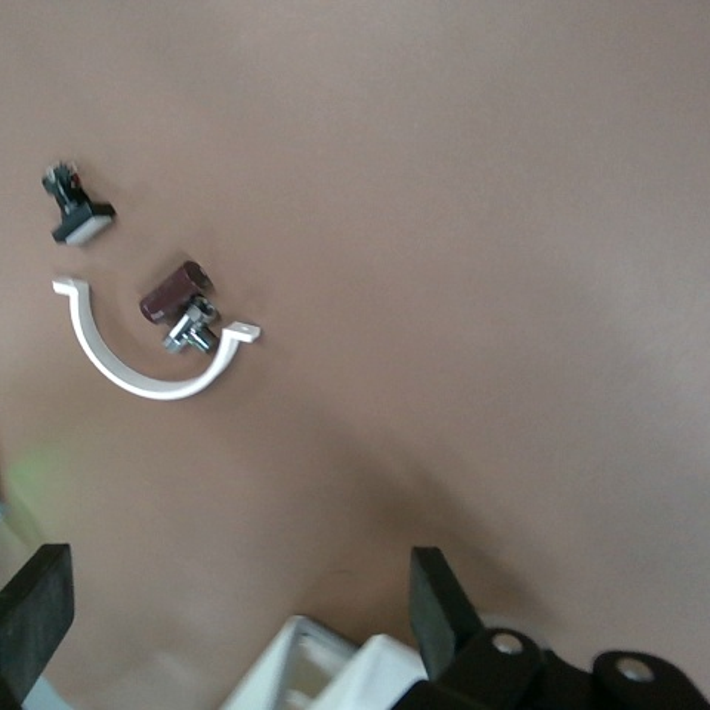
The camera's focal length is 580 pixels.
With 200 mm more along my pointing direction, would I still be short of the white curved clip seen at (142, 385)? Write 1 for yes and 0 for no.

1

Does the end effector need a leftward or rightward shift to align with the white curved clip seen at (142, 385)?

left

